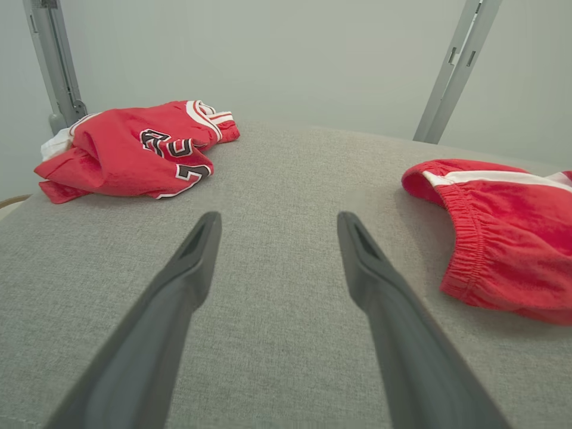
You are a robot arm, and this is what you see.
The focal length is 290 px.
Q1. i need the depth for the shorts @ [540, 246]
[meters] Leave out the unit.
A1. 0.194

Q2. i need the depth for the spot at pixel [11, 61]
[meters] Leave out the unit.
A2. 0.538

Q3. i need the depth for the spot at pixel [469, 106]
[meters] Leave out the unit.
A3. 0.767

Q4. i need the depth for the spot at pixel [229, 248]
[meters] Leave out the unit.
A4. 0.247

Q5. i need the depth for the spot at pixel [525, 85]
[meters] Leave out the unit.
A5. 0.726

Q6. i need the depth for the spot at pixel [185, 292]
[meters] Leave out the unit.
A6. 0.073

